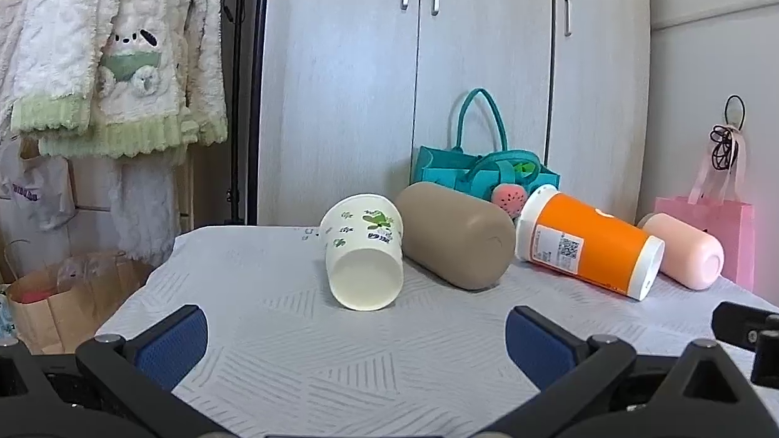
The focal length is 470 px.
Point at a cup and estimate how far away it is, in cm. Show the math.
Pixel: (361, 230)
Edges: (325, 258), (401, 248)
Apparent size = √((401 - 325)² + (258 - 248)²) = 77 px
Real size ≈ 5.4 cm
Depth = focal length · real size / apparent size = 470 · 5.4 / 77 = 33.0 cm
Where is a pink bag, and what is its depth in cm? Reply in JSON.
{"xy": [729, 219], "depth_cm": 73.0}
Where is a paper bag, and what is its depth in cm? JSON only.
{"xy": [94, 287], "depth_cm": 85.8}
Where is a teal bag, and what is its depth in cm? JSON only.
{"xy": [462, 172], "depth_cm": 86.1}
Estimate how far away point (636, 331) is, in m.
0.287
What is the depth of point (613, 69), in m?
1.073
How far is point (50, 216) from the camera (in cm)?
105.7
